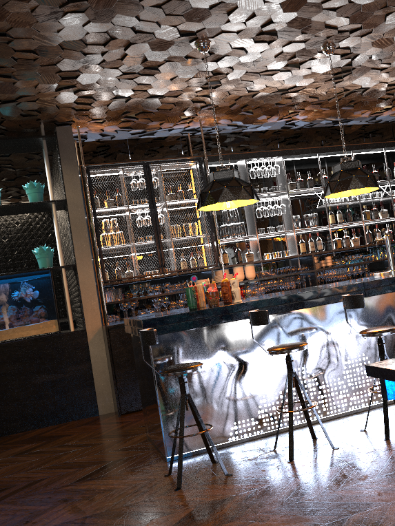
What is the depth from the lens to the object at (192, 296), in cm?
539.3
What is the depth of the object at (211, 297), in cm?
530.3
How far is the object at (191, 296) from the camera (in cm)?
523.9
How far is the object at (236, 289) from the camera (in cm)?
539.8
